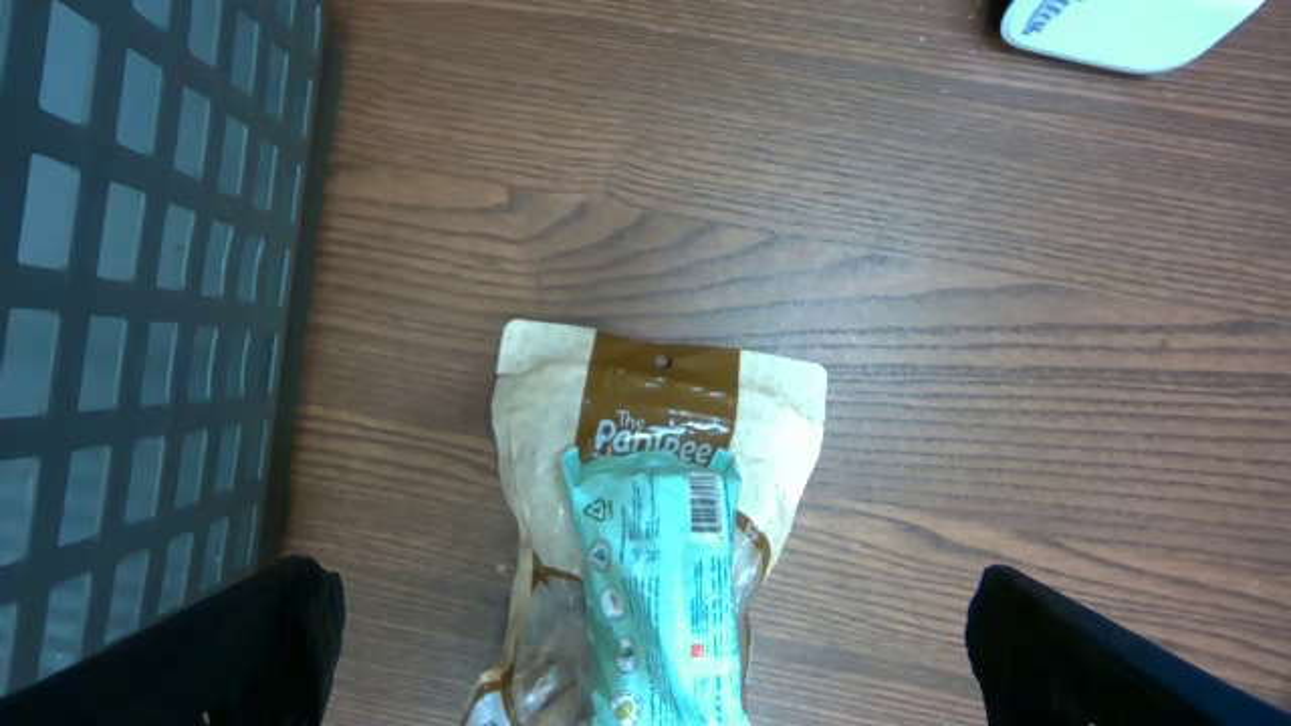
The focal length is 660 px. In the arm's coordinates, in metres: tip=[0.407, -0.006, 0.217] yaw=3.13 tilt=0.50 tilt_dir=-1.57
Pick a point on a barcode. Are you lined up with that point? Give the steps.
Barcode: at (707, 482)
Spot straight below the gripper: (648, 462)
Gap right in the picture ≈ 0.024 m
Gap up in the picture ≈ -0.009 m
Picture right, in the arm's axes = (cos(yaw), sin(yaw)) = (cos(3.13), sin(3.13)) = (-1.000, 0.012)
Picture up, in the arm's axes = (-sin(yaw), cos(yaw)) = (-0.012, -1.000)
Move = gap right × picture right + gap up × picture up = 0.024 × (-1.000, 0.012) + (-0.009) × (-0.012, -1.000) = (-0.024, 0.009) m
New position = tip + move = (0.407, -0.006) + (-0.024, 0.009) = (0.383, 0.003) m
Distance to move = √((-0.024)² + 0.009²) = 0.026 m
Lined up (within 0.02 m)? 0.026 ≥ 0.02, so no
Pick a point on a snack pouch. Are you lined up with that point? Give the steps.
Snack pouch: at (666, 412)
Spot straight below the gripper: (648, 462)
Gap right in the picture ≈ 0.008 m
Gap up in the picture ≈ 0.020 m
Picture right, in the arm's axes = (cos(yaw), sin(yaw)) = (cos(3.13), sin(3.13)) = (-1.000, 0.012)
Picture up, in the arm's axes = (-sin(yaw), cos(yaw)) = (-0.012, -1.000)
Move = gap right × picture right + gap up × picture up = 0.008 × (-1.000, 0.012) + 0.020 × (-0.012, -1.000) = (-0.008, -0.020) m
New position = tip + move = (0.407, -0.006) + (-0.008, -0.020) = (0.399, -0.026) m
Distance to move = √((-0.008)² + (-0.020)²) = 0.022 m
Lined up (within 0.02 m)? 0.022 ≥ 0.02, so no
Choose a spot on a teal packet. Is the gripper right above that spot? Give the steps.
Teal packet: at (652, 501)
Spot straight below the gripper: (648, 462)
Gap right in the picture ≈ 0.002 m
Gap up in the picture ≈ -0.015 m
Picture right, in the arm's axes = (cos(yaw), sin(yaw)) = (cos(3.13), sin(3.13)) = (-1.000, 0.012)
Picture up, in the arm's axes = (-sin(yaw), cos(yaw)) = (-0.012, -1.000)
Move = gap right × picture right + gap up × picture up = 0.002 × (-1.000, 0.012) + (-0.015) × (-0.012, -1.000) = (-0.002, 0.015) m
New position = tip + move = (0.407, -0.006) + (-0.002, 0.015) = (0.405, 0.009) m
Distance to move = √((-0.002)² + 0.015²) = 0.015 m
Lined up (within 0.02 m)? 0.015 < 0.02, so yes
